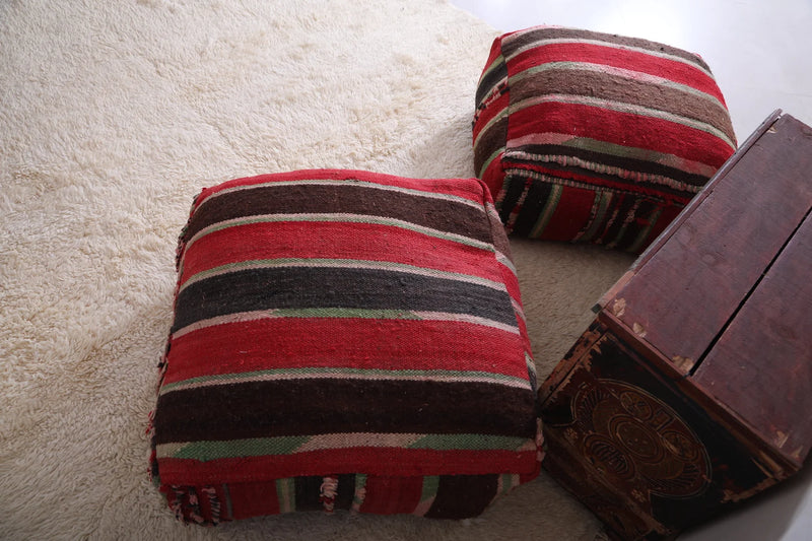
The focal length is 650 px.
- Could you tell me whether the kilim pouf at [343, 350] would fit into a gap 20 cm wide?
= No.
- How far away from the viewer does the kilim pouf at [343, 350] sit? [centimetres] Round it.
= 93
